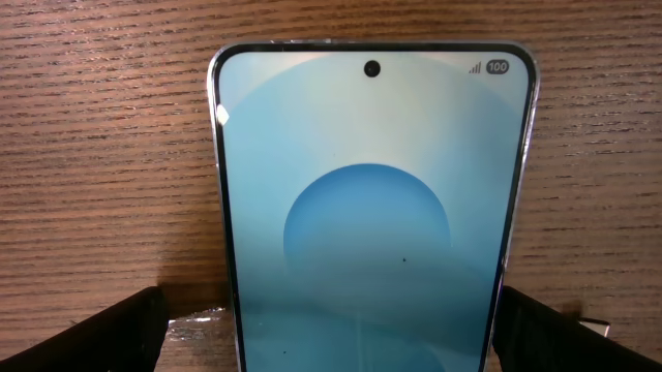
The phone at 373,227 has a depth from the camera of 83 millimetres.
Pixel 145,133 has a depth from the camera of 85 millimetres.
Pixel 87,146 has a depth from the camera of 86 millimetres.
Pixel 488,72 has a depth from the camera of 74 millimetres.
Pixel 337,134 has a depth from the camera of 77 millimetres.
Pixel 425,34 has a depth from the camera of 77 millimetres.
